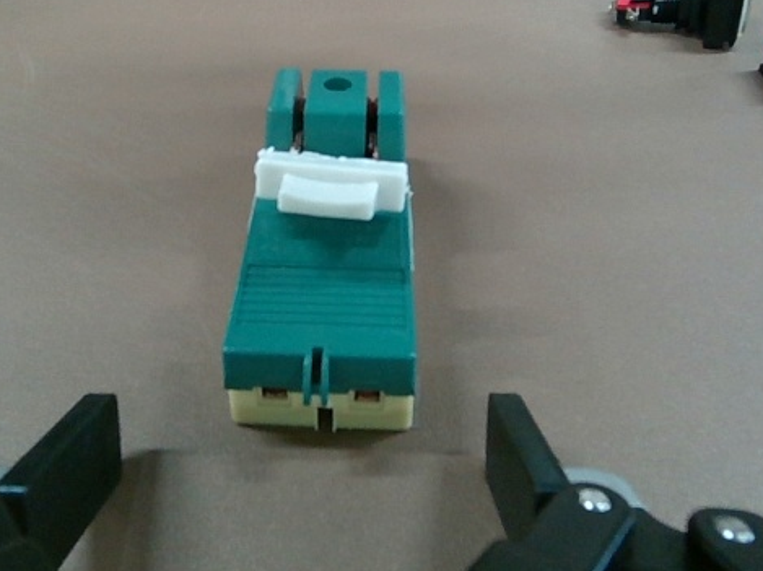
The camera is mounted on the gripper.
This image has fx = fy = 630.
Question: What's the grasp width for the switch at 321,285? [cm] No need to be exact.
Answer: Just about 4 cm.

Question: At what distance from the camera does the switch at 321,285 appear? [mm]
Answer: Maybe 152 mm.

